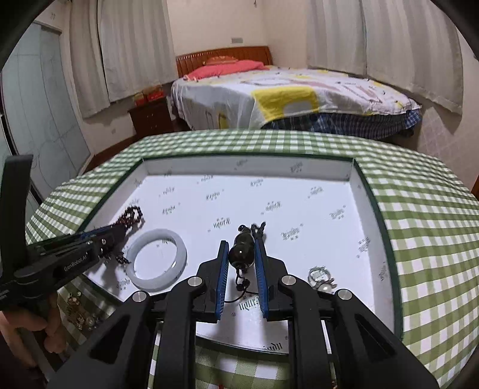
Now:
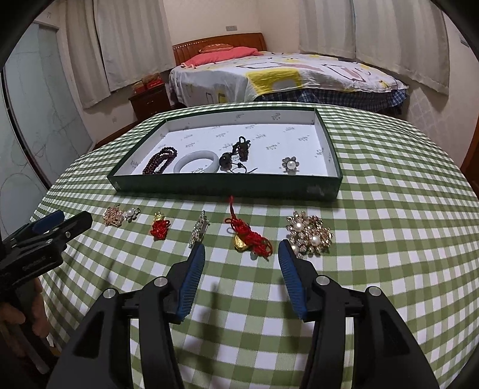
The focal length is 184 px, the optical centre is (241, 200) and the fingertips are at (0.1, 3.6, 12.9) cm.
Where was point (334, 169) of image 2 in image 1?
[390, 298]
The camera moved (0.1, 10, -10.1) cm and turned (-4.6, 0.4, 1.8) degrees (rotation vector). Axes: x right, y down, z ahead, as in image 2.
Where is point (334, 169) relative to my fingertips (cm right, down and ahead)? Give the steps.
Same point in image 1: (390, 298)
Lens distortion: too large to triangulate
Depth ≈ 19.1 cm
Right of the camera ≈ 10.6 cm
Down from the camera ≈ -3.6 cm
Offset = (right, down, depth) − fingertips = (10.6, -3.6, 19.1) − (0.1, 3.6, 12.9) = (10.5, -7.2, 6.2) cm
If I closed now, would that point be between the fingertips? no
